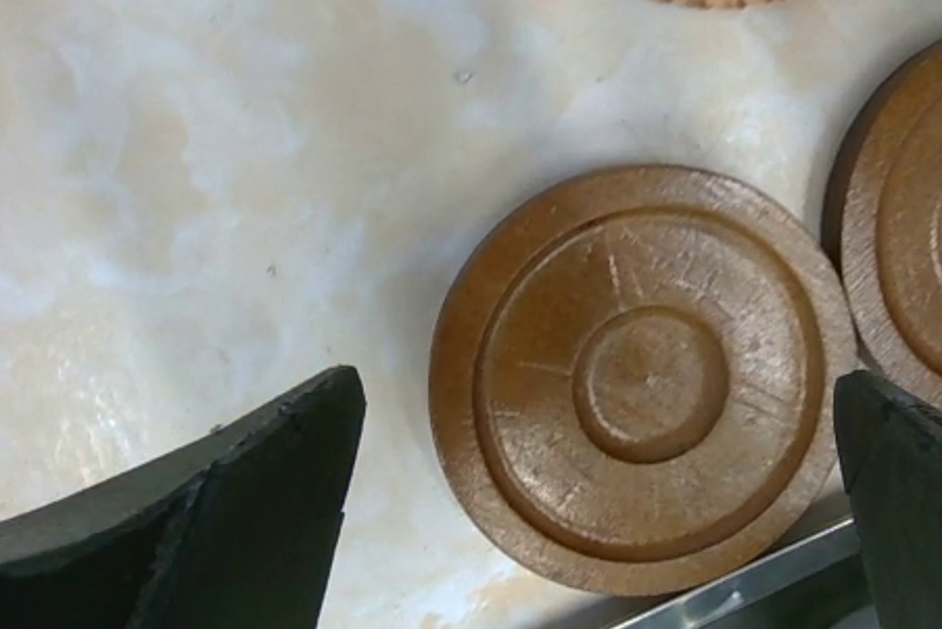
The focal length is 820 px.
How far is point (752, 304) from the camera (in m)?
0.206
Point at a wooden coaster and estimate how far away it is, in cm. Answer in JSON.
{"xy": [642, 379], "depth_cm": 20.5}
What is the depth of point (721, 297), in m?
0.204
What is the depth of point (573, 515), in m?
0.204
